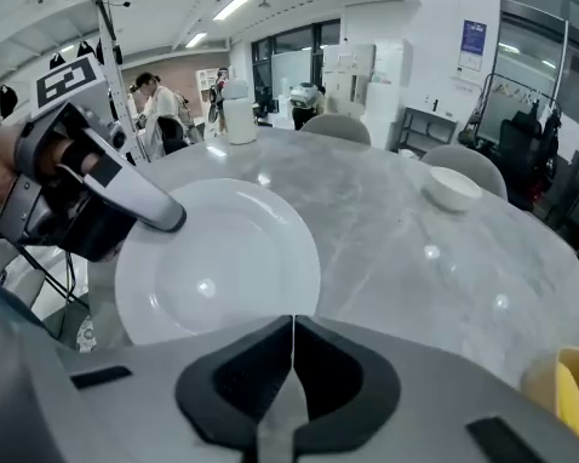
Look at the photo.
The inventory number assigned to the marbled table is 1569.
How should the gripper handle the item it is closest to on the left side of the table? Grip it gently by the rim and keep it level to avoid chipping or dropping it.
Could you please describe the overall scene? The view looks across a glossy, marbled grey table with a large white plate, a small pale bowl and a white container on it. A second gripper device bearing a black-and-white square marker reaches in from the left, and chairs stand around the far side of the table. People, cabinets and a clothes rack are visible in the bright room behind.
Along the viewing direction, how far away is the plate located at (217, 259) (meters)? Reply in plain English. Close to 0.13 m.
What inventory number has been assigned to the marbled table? Inventory number 1569.
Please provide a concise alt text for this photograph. A wide-angle view from a gripper shows a round white plate on a glossy marbled table in a bright indoor workspace.
